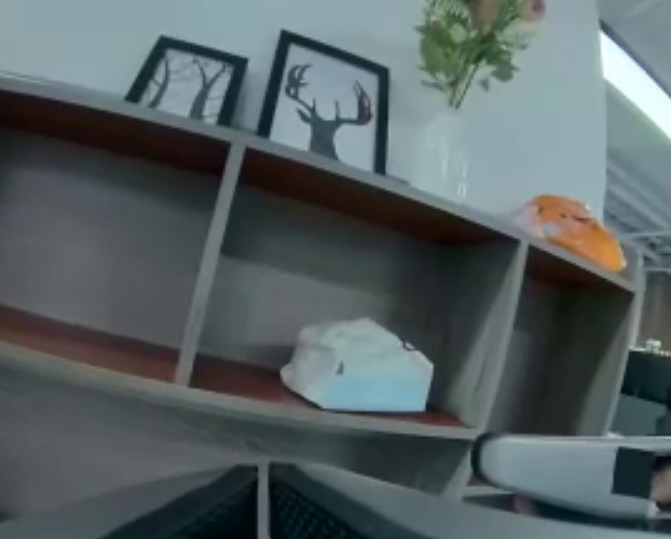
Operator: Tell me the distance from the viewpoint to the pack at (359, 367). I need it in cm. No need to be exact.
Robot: 35
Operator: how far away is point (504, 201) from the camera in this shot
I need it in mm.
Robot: 574
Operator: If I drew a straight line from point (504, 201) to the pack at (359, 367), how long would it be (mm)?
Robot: 380
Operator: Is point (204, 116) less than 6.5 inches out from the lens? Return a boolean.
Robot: false
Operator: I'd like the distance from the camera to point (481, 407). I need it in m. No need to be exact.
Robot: 0.39
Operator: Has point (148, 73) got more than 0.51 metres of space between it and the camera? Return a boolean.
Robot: false
